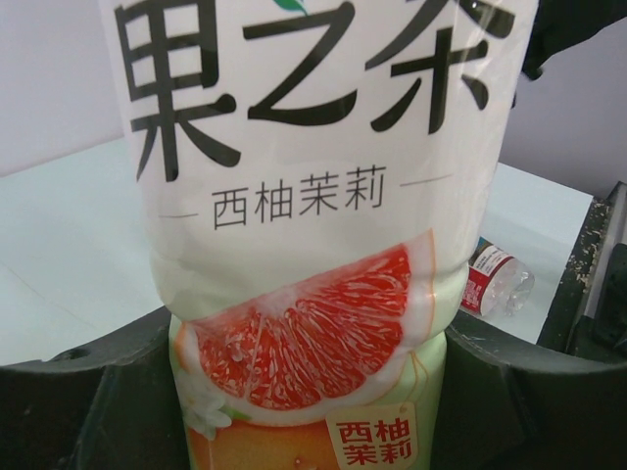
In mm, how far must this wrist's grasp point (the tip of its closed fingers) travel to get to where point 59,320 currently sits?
343

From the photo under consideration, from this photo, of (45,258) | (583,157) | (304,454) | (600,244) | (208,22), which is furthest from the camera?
(583,157)

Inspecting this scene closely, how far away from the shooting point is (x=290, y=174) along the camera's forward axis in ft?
0.211

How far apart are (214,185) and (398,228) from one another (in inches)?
1.28

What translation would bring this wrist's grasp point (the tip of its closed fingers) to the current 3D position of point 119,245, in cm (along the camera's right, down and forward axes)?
(-23.8, -0.9, 31.2)

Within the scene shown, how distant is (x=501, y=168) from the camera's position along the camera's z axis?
2.234 ft

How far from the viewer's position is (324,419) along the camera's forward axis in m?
0.076

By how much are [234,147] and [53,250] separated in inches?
19.24

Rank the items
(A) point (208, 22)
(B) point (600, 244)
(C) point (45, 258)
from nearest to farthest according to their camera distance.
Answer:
(A) point (208, 22), (C) point (45, 258), (B) point (600, 244)

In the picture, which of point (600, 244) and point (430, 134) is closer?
point (430, 134)

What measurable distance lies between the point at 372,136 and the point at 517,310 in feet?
1.410

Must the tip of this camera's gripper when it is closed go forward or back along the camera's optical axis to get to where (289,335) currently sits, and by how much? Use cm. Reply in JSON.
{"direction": "back", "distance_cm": 7.7}

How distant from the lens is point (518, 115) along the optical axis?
70.9 cm

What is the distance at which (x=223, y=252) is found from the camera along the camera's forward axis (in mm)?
69

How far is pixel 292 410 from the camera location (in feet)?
0.251

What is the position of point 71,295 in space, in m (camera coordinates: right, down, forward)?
(-0.258, 0.060, 0.399)

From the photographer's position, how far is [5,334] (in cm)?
35.8

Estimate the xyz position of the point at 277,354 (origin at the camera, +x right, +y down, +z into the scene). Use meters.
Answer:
(-0.008, 0.023, 0.074)

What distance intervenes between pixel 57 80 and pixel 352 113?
68.1cm

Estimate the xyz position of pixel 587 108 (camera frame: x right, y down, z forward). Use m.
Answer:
(0.458, -0.220, 0.642)

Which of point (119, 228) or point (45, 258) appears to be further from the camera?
point (119, 228)

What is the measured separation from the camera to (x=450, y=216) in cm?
6.7

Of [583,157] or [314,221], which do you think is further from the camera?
[583,157]

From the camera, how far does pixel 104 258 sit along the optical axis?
1.457 feet

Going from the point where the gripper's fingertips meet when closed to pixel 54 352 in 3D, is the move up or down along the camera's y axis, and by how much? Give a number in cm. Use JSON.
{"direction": "down", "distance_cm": 8.7}

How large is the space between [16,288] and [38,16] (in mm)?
382

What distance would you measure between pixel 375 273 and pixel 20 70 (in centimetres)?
67.1
